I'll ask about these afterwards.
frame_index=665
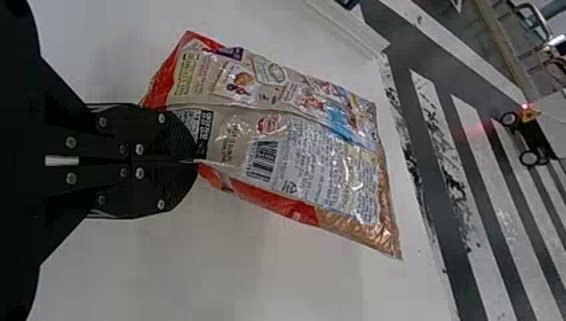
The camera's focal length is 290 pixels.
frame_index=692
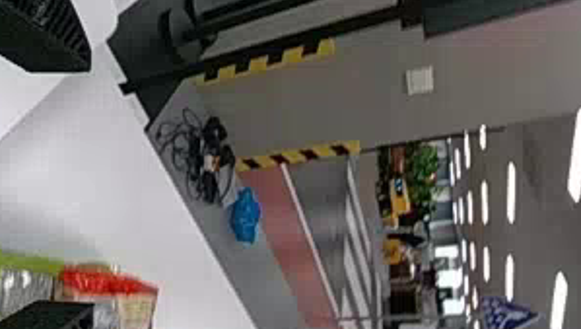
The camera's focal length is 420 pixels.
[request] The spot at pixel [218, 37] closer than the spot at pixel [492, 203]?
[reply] Yes
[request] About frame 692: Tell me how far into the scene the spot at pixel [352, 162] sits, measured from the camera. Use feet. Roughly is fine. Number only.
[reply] 27
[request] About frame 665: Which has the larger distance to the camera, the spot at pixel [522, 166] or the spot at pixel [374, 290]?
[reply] spot at pixel [522, 166]
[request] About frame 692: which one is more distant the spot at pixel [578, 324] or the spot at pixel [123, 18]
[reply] spot at pixel [578, 324]
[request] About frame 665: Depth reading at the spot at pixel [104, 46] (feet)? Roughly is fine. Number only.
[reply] 1
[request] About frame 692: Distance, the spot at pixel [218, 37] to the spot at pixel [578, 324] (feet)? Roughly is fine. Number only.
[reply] 18
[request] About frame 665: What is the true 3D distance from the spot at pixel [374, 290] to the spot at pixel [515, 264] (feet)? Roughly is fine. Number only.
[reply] 9
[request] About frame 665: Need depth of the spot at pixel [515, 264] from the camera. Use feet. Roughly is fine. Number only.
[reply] 8
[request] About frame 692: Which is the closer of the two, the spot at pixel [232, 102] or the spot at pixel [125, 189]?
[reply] spot at pixel [125, 189]
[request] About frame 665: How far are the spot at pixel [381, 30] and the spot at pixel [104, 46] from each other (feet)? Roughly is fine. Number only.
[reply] 9
